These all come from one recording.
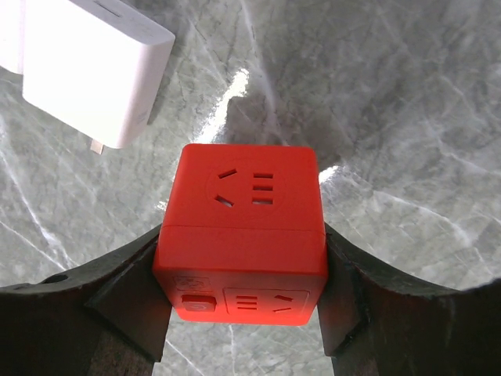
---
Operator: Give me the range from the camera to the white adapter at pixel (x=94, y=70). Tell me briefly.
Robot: Maybe 130 millimetres.
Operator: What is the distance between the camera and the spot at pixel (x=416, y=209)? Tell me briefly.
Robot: The spot at pixel (x=416, y=209) sits about 168 millimetres away.
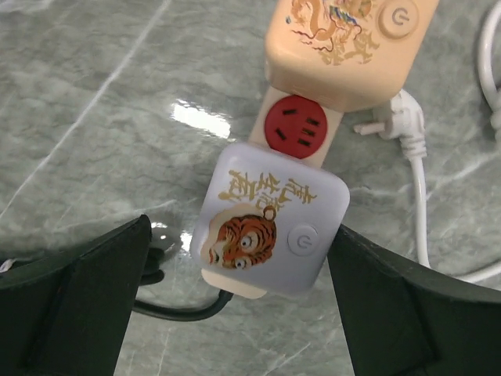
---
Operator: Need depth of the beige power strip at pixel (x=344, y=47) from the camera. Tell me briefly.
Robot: It's 114 millimetres away.
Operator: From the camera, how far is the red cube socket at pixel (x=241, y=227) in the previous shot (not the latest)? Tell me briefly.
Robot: It's about 108 millimetres away.
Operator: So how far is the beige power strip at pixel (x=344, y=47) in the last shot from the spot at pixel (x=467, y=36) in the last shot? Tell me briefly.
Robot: ~142 millimetres
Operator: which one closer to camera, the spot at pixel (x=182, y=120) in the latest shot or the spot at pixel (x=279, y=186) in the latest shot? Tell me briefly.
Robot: The spot at pixel (x=279, y=186) in the latest shot is in front.
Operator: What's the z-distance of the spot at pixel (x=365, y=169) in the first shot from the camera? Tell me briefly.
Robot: 162 millimetres.
